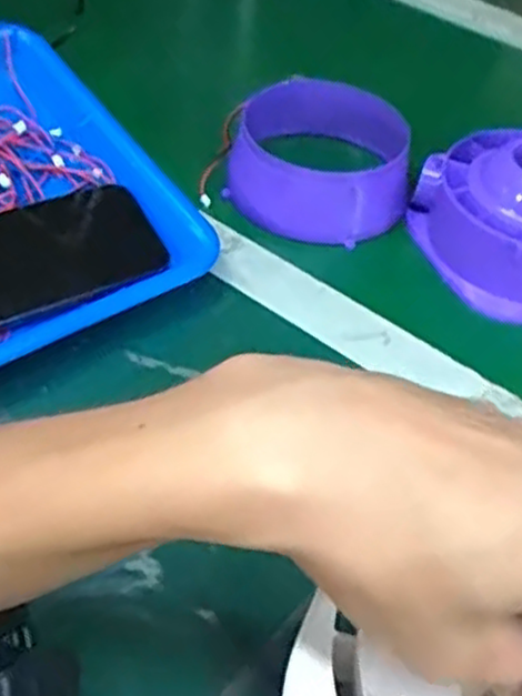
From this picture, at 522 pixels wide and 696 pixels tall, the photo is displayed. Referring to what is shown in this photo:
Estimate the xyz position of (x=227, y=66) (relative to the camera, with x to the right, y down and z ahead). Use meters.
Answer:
(-0.044, -0.371, 1.026)

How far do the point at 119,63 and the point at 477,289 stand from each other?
0.616 meters

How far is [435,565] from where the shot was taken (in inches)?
7.55

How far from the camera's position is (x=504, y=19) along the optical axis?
2.405 feet

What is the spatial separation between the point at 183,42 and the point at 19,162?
543 mm

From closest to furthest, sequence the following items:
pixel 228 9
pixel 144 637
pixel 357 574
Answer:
pixel 357 574 < pixel 144 637 < pixel 228 9

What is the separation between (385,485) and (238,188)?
368 millimetres

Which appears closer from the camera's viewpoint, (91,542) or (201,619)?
(91,542)

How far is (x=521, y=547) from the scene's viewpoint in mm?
193

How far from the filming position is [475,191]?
48.8cm

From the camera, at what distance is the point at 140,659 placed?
0.331 m

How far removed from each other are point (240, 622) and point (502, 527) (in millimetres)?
179

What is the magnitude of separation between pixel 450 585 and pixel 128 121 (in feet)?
3.127

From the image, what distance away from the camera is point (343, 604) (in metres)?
0.196

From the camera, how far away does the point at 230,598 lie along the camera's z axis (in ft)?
1.143

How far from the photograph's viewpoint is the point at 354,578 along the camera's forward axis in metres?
0.191

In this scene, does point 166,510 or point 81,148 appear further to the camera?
point 81,148

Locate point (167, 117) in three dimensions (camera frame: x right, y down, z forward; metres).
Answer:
(-0.126, -0.310, 1.055)

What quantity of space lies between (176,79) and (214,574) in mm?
787

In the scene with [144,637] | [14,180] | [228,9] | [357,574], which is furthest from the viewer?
[228,9]

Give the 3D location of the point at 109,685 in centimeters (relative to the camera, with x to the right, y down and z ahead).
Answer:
(-5.8, 13.0, 32.2)

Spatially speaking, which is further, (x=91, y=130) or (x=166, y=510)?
(x=91, y=130)

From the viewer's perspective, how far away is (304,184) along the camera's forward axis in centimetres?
48.9
